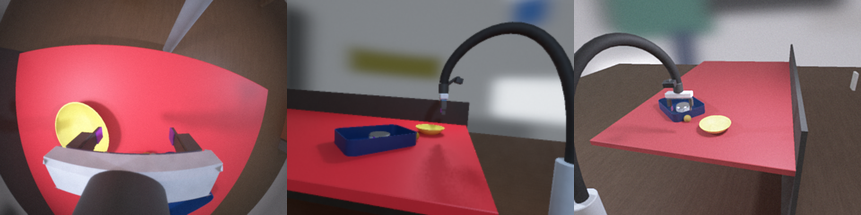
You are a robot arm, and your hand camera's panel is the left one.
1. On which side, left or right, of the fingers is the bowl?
Going by the photo, left.
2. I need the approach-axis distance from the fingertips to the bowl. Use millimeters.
That'd be 129 mm.
